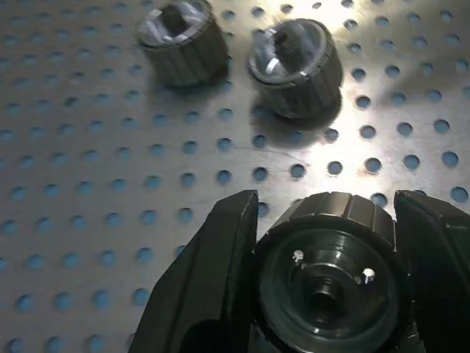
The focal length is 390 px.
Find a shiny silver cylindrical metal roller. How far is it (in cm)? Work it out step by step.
Pixel: (179, 37)
Endpoints: (166, 3), (198, 84)
Span in pixels = sqrt((198 - 166)^2 + (84 - 3)^2) = 87 px
Actual span: about 3.7 cm
Distance from the camera = focal length * actual span / span in pixels = 390 * 3.7 / 87 = 16.6 cm
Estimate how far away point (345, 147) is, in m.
0.159
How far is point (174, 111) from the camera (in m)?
0.178
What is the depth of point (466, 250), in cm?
7.2
